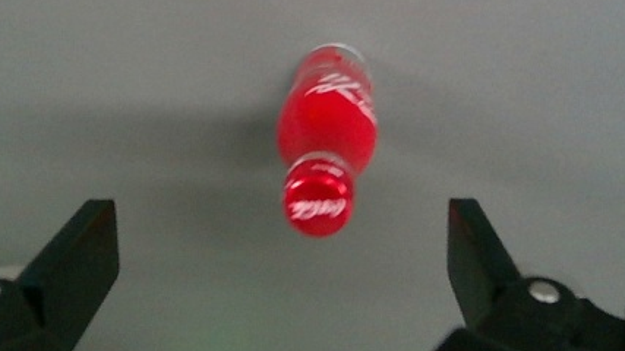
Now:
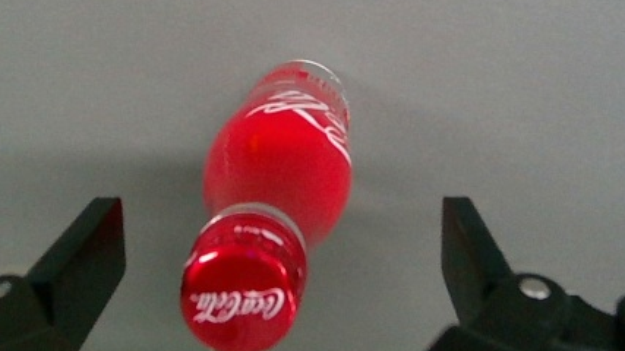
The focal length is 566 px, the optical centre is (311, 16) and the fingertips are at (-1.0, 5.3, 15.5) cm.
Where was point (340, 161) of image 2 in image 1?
[369, 125]
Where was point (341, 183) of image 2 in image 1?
[370, 140]
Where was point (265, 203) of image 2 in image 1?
[328, 152]
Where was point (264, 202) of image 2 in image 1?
[327, 151]
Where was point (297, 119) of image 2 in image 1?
[340, 97]
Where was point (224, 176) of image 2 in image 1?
[296, 134]
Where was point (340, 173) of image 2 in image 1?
[369, 133]
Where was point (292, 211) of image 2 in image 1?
[343, 157]
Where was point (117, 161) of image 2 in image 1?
[187, 117]
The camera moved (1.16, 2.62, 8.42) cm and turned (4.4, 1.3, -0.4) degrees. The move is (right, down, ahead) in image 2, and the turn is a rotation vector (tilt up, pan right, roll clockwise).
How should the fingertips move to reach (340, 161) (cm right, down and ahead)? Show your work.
Same point in image 1: (369, 125)
Lens distortion: small
Corrected for the turn = (369, 125) rotated by (-4.4, -1.3, 0.4) degrees = (356, 171)
Disparity in x = 356 − 340 = 16 px
Pixels from centre = 356 − 311 = 45 px
Depth = (focal length × move right − pixels from centre × move ahead) ÷ disparity = (566 × 1.16 − 45 × 8.42) ÷ 16 = (656.56 − 378.9) ÷ 16 = 277.66 ÷ 16 = 17.4 cm
Right of the camera = (x − centre x) × depth ÷ focal length = (340 − 311) × 17.4 ÷ 566 = 0.9 cm
Down from the camera = (y − centre y) × depth ÷ focal length = (161 − 16) × 17.4 ÷ 566 = 4.5 cm
Offset = (right, down, depth) − fingertips = (0.9, 4.5, 17.4) − (-1.0, 5.3, 15.5) = (1.9, -0.8, 1.9) cm
If I closed now, would that point be between the fingertips? no
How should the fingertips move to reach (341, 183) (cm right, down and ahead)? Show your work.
Same point in image 1: (370, 140)
Lens distortion: small
Corrected for the turn = (370, 140) rotated by (-4.4, -1.3, 0.4) degrees = (357, 186)
Disparity in x = 357 − 341 = 16 px
Pixels from centre = 357 − 311 = 46 px
Depth = (focal length × move right − pixels from centre × move ahead) ÷ disparity = (566 × 1.16 − 46 × 8.42) ÷ 16 = (656.56 − 387.32) ÷ 16 = 269.24 ÷ 16 = 16.8 cm
Right of the camera = (x − centre x) × depth ÷ focal length = (341 − 311) × 16.8 ÷ 566 = 0.9 cm
Down from the camera = (y − centre y) × depth ÷ focal length = (183 − 16) × 16.8 ÷ 566 = 5.0 cm
Offset = (right, down, depth) − fingertips = (0.9, 5.0, 16.8) − (-1.0, 5.3, 15.5) = (1.9, -0.3, 1.3) cm
If I closed now, would that point be between the fingertips? maybe
